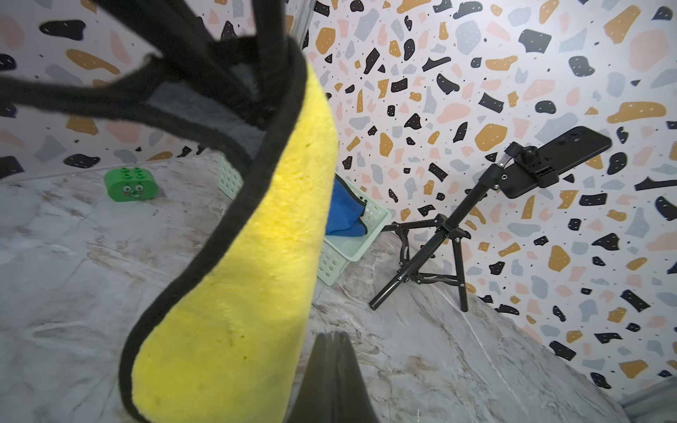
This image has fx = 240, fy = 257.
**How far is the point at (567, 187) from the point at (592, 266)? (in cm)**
In the real scene, the point at (567, 187) and the point at (592, 266) are separated by 18.7 centimeters, point to point.

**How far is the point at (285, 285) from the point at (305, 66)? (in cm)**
In the real scene, the point at (285, 285) and the point at (305, 66) are separated by 8.5 centimeters, point to point.

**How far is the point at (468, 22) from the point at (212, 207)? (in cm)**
In the real scene, the point at (468, 22) and the point at (212, 207) are separated by 66.2 centimeters, point to point.

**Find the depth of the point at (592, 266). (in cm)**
From the look of it, the point at (592, 266) is 54.9 centimeters from the camera.

